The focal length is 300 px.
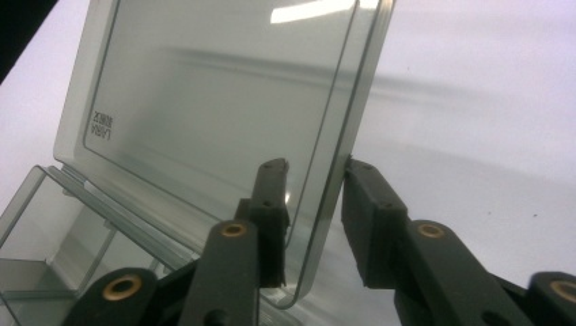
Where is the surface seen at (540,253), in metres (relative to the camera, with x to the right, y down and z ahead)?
(0.092, 0.033, 0.107)

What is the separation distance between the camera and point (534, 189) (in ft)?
0.375

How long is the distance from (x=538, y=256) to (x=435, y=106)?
73mm

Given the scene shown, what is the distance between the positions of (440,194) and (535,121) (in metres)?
0.049

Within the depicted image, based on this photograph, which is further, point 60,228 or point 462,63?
point 60,228

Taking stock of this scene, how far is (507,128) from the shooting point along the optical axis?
0.126 metres

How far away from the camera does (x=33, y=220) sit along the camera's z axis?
7.72 inches

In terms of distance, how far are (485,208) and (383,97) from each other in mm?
71

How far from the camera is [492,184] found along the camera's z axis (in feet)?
0.397

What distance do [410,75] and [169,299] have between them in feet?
0.486

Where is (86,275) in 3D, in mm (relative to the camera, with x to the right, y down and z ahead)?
(-133, 74, 193)

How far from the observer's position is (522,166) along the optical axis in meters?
0.119

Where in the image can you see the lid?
(218, 102)

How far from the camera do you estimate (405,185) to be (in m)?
0.135

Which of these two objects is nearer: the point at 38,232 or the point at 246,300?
the point at 246,300

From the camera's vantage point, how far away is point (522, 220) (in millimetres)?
113

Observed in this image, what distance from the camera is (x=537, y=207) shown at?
0.112 metres

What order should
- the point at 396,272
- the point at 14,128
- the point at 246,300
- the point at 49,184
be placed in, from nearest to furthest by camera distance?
the point at 246,300 < the point at 396,272 < the point at 49,184 < the point at 14,128
